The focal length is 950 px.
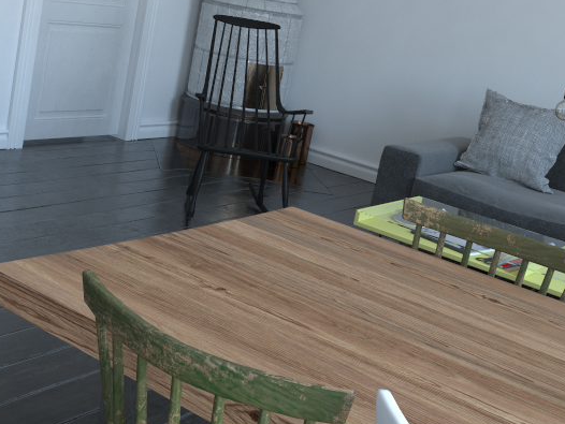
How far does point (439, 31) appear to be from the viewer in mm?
6177

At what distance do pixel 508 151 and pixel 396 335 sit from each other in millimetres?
3715

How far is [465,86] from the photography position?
613 cm

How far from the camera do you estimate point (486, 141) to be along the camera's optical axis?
17.6ft

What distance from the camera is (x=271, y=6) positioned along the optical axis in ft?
20.4

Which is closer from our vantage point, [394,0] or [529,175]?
[529,175]

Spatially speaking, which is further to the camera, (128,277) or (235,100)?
(235,100)

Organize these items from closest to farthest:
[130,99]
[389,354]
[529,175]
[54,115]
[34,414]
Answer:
1. [389,354]
2. [34,414]
3. [529,175]
4. [54,115]
5. [130,99]

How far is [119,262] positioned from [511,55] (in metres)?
4.60

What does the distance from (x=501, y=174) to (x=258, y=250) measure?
11.5 feet

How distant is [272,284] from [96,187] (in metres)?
3.31

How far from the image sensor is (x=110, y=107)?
20.4 ft

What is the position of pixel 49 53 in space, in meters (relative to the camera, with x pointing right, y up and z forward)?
(-1.41, 0.97, 5.61)

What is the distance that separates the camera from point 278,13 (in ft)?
20.5

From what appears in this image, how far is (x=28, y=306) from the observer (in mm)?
1605

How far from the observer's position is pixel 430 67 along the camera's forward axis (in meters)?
6.24

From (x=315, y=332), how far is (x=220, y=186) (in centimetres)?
395

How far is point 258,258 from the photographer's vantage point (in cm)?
203

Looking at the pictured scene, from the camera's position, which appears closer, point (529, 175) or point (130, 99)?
point (529, 175)

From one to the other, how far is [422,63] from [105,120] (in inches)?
83.6

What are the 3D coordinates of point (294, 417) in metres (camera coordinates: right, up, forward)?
(0.01, -0.26, 1.23)

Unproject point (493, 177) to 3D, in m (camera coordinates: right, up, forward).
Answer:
(1.15, 0.20, 5.35)

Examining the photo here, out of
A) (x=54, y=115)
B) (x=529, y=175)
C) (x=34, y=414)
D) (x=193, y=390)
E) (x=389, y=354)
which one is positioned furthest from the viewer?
(x=54, y=115)
